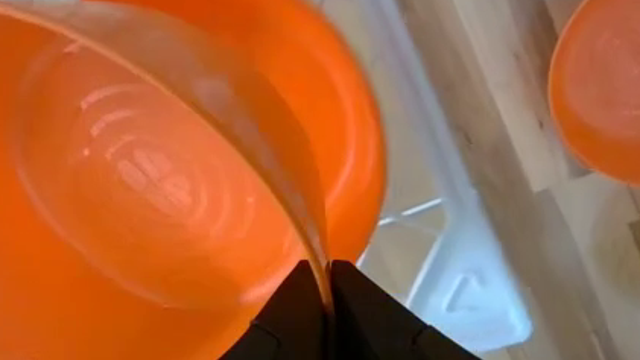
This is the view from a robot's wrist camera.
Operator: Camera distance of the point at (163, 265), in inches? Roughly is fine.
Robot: Depth: 6 in.
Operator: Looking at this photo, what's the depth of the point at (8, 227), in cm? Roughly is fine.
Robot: 15 cm from the camera.
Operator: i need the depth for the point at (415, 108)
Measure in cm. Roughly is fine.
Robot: That's 18 cm.
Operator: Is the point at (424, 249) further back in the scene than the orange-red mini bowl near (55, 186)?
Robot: Yep.
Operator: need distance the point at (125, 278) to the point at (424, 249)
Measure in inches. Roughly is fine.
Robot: I'd say 9 in.
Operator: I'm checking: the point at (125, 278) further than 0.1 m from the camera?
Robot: Yep.
